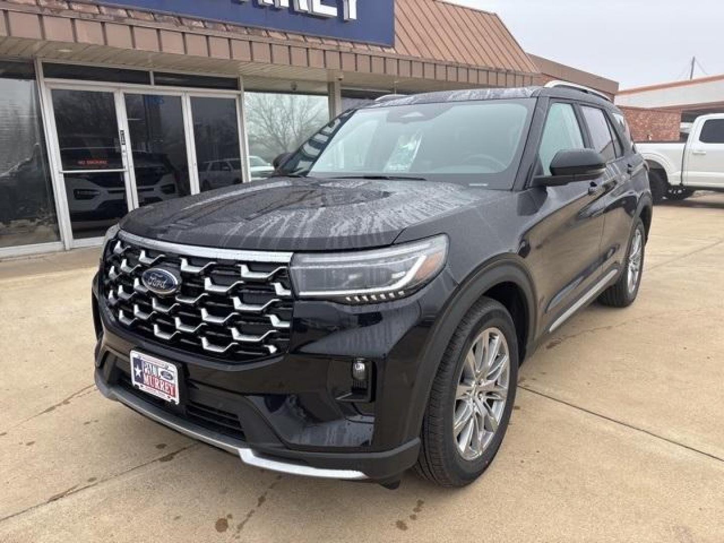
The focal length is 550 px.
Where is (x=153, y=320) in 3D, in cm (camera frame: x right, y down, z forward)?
(-85, 20, 224)

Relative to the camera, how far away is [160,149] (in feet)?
28.3

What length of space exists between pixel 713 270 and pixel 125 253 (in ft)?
21.3

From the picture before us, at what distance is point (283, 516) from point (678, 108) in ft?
107

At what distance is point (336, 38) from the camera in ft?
29.3

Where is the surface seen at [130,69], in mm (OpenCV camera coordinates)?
(-3425, -2992, 8133)

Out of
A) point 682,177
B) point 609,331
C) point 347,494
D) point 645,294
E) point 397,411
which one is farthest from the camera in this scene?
point 682,177

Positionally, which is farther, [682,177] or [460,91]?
[682,177]

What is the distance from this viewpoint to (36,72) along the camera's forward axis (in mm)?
7359

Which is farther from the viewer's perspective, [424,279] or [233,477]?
[233,477]

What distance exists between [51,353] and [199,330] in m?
2.58

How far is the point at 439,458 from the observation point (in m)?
2.12

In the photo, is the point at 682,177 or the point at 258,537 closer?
the point at 258,537

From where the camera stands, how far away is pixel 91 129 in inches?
311

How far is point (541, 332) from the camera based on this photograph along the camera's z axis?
9.68 feet

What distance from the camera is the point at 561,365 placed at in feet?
12.1

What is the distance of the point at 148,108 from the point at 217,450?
24.8ft

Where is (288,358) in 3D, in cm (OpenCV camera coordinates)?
(-25, 30, 191)

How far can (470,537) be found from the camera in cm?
212

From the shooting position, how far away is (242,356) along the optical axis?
6.57 ft

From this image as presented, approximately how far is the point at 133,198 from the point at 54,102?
1.65 meters

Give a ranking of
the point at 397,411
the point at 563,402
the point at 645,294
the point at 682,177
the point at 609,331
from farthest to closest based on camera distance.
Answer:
the point at 682,177, the point at 645,294, the point at 609,331, the point at 563,402, the point at 397,411

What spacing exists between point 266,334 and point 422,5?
35.0 ft
